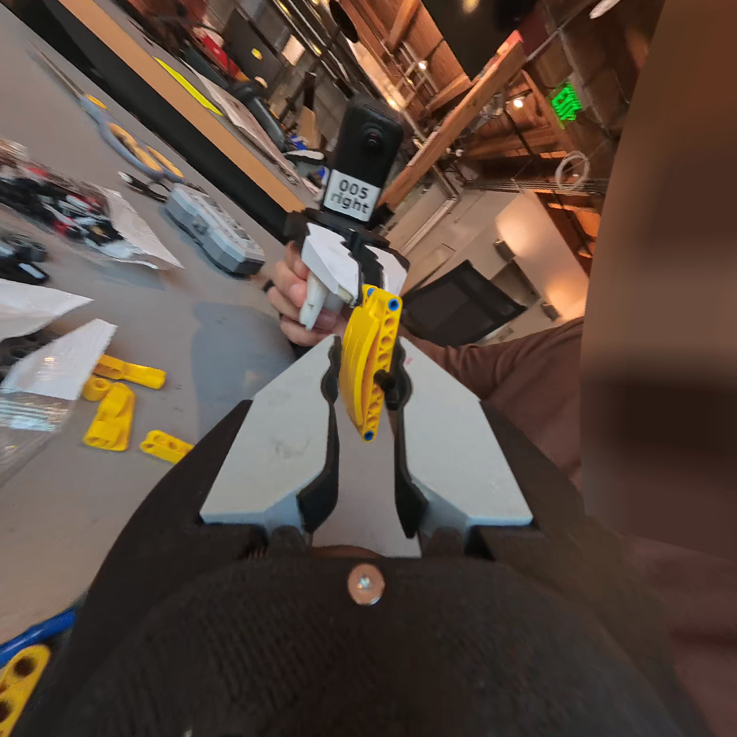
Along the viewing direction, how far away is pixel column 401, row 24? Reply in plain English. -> 4462 millimeters, roughly.
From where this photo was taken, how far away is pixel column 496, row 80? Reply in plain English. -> Depth: 3092 millimeters.
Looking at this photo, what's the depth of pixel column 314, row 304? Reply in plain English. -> Estimated at 191 millimeters.
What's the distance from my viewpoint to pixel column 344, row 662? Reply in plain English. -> That's 42 millimeters.
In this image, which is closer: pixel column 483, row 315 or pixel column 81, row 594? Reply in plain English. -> Looks like pixel column 81, row 594.
